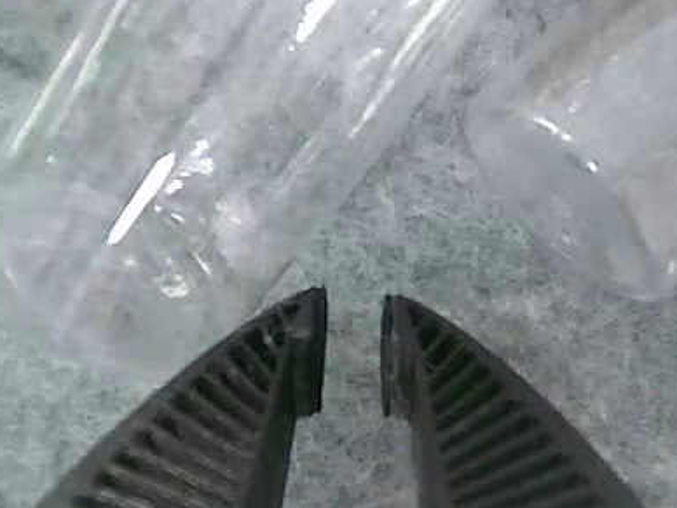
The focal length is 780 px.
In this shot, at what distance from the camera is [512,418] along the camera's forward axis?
3.96 inches

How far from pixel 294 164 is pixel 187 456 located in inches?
2.27

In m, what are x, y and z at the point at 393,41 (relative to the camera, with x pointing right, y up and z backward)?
(0.010, 0.038, -0.139)

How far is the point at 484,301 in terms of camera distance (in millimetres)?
141

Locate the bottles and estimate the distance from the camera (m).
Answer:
(274, 68), 0.139 m

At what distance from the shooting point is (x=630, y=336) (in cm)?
14.2

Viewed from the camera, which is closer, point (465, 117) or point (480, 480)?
point (480, 480)

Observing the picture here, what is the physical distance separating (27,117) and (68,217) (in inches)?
0.72

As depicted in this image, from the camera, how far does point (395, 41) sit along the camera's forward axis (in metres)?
0.140

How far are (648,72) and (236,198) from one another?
7.9 cm

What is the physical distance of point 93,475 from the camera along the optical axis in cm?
9.6

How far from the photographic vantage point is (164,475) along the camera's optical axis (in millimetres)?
96

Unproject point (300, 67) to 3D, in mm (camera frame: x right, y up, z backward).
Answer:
(-7, 33, -139)

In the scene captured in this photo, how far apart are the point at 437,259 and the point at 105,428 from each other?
0.206 ft

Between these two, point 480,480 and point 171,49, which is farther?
point 171,49

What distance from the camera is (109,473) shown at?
3.78 inches

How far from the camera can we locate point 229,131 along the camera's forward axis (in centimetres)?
13.8
